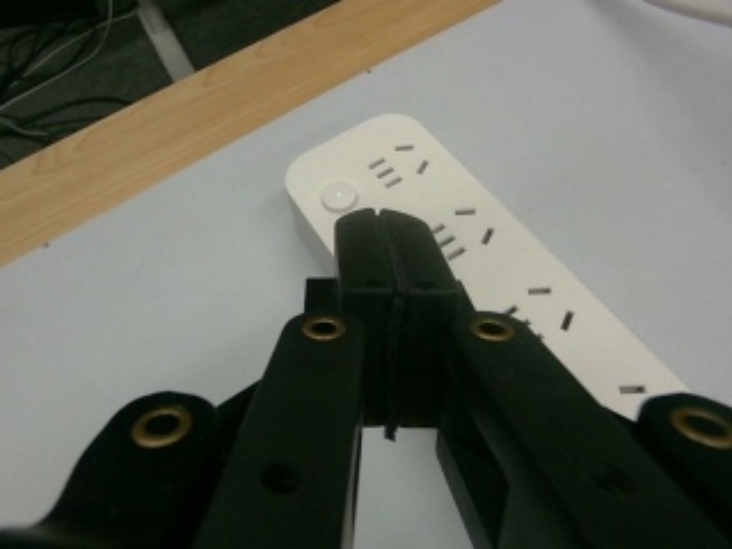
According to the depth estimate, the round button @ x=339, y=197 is 209 mm from the camera.
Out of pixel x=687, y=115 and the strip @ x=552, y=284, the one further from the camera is pixel x=687, y=115.
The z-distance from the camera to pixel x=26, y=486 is 191 mm.
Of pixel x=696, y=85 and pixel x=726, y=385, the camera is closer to pixel x=726, y=385.
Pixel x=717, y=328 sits 200 mm from the camera.
